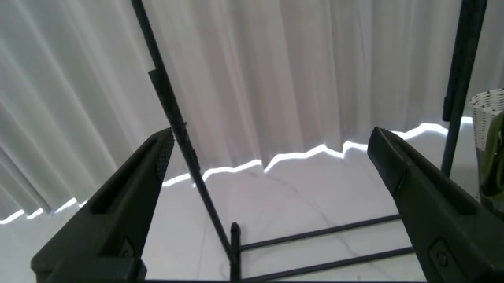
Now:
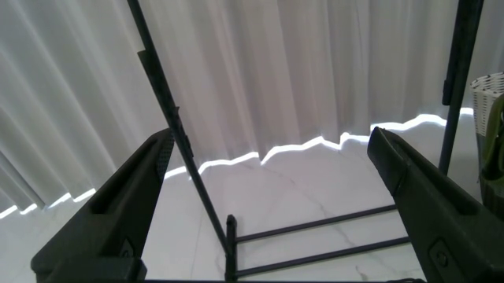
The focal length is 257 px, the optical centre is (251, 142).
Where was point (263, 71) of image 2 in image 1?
[267, 80]
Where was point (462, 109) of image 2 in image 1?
[463, 118]
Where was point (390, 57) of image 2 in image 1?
[392, 68]
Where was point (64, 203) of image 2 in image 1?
[70, 208]
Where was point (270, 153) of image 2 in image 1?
[273, 161]
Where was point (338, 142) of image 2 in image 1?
[340, 151]
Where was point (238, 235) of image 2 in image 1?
[242, 243]
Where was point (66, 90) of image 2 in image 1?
[74, 98]
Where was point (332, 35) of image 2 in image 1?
[335, 46]
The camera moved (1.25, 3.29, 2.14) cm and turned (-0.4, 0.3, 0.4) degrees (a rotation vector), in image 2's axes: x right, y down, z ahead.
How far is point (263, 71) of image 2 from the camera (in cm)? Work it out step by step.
Match in image 1: (267, 80)
Lens distortion: small
Without the rotation = (267, 80) rotated by (0.4, -0.3, -0.4) degrees = (265, 78)
Shift in y = 78 - 71 = 7 px, too small to triangulate
Estimated depth ≈ 129.2 cm
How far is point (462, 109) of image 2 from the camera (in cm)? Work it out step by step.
Match in image 1: (463, 118)
Lens distortion: small
Without the rotation = (463, 118) rotated by (0.4, -0.3, -0.4) degrees = (461, 115)
Shift in y = 115 - 109 = 6 px, too small to triangulate
Estimated depth ≈ 141.3 cm
